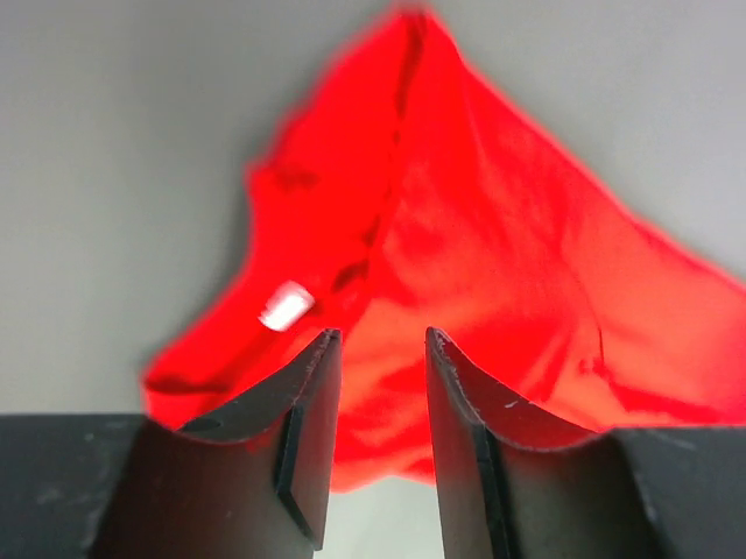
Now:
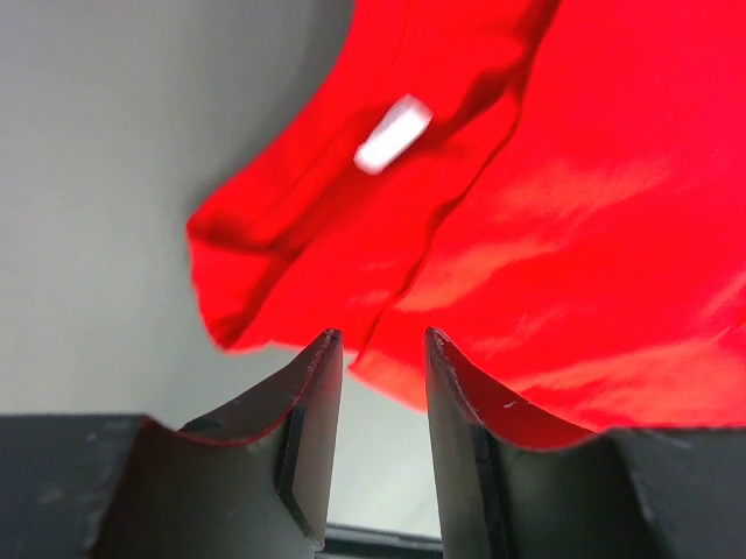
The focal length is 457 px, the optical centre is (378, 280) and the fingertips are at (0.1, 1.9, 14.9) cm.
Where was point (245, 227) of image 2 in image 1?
[186, 374]
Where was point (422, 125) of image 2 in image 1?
[307, 303]
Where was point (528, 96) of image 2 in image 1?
[370, 274]
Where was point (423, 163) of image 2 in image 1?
[310, 324]
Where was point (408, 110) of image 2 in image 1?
[296, 290]
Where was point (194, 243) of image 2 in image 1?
[148, 392]
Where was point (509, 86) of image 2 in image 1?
[358, 272]
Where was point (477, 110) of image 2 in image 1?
[338, 288]
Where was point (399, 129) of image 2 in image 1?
[292, 303]
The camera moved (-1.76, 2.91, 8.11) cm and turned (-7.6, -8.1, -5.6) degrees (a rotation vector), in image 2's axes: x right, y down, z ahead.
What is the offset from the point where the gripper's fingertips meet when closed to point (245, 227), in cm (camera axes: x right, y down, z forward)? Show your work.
In image 1: (186, 374)
Lens distortion: small
Corrected for the turn = (186, 374) rotated by (7.6, 8.1, 5.6) degrees = (256, 294)
Shift in y = 294 - 227 = 67 px
Pixels from centre = 294 - 280 = 14 px
Depth = (focal length × move down - pixels from centre × move ahead) / shift = (457 × 2.91 - 14 × 8.11) / 67 = (1329.87 - 113.54) / 67 = 1216.33 / 67 = 18.2 cm
Right of the camera = (x - centre x) × depth / focal length = (245 - 378) × 18.2 / 457 = -5.3 cm
Down from the camera = (y - centre y) × depth / focal length = (227 - 280) × 18.2 / 457 = -2.1 cm
From the fingertips = (right, down, depth) - fingertips = (-5.3, -2.1, 18.2) - (0.1, 1.9, 14.9) = (-5.4, -4.0, 3.3) cm
Would the fingertips close on that exact spot? no
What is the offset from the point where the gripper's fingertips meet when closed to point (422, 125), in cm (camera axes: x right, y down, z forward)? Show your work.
In image 1: (307, 303)
Lens distortion: small
Corrected for the turn = (307, 303) rotated by (7.6, 8.1, 5.6) degrees = (373, 239)
Shift in y = 239 - 125 = 114 px
Pixels from centre = 239 - 280 = -41 px
Depth = (focal length × move down - pixels from centre × move ahead) / shift = (457 × 2.91 - (-41) × 8.11) / 114 = (1329.87 - (-332.51)) / 114 = 1662.38 / 114 = 14.6 cm
Right of the camera = (x - centre x) × depth / focal length = (422 - 378) × 14.6 / 457 = 1.4 cm
Down from the camera = (y - centre y) × depth / focal length = (125 - 280) × 14.6 / 457 = -5.0 cm
From the fingertips = (right, down, depth) - fingertips = (1.4, -5.0, 14.6) - (0.1, 1.9, 14.9) = (1.3, -6.9, -0.3) cm
Would the fingertips close on that exact spot? no
